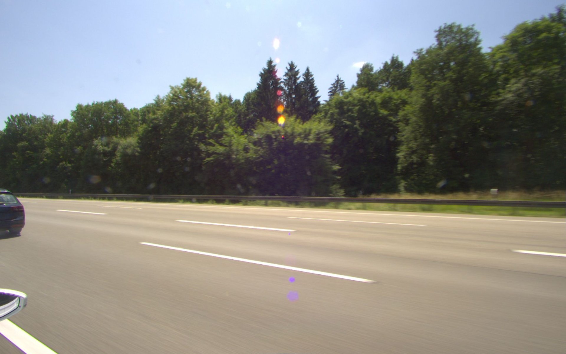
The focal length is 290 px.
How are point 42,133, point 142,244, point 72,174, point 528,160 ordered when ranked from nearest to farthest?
point 142,244 → point 528,160 → point 72,174 → point 42,133

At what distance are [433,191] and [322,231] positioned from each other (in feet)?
81.6

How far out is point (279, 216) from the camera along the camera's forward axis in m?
14.5

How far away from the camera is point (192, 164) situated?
3434 centimetres

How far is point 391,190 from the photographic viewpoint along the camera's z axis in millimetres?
33923

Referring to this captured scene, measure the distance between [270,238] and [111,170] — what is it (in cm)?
4223

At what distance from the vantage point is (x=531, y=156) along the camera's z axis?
2608 centimetres

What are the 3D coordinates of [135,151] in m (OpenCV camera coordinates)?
(-18.80, -3.81, 36.79)

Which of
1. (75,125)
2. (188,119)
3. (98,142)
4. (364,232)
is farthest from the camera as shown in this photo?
(75,125)

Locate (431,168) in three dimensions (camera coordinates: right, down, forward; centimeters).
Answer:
(1639, -144, 3208)

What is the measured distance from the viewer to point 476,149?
1109 inches

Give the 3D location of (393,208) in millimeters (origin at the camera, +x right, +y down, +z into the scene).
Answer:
(6985, 1605, 18445)

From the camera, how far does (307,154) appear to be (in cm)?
2807

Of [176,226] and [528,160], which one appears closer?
[176,226]

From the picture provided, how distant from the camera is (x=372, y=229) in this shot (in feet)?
34.1

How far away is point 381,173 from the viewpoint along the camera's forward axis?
3575 centimetres

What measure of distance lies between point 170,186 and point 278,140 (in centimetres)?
1642

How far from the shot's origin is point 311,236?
8.78m

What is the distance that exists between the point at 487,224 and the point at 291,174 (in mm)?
18947

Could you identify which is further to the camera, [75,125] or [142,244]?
[75,125]

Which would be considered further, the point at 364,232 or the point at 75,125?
the point at 75,125

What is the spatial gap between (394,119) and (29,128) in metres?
78.3

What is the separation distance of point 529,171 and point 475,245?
23.8 m
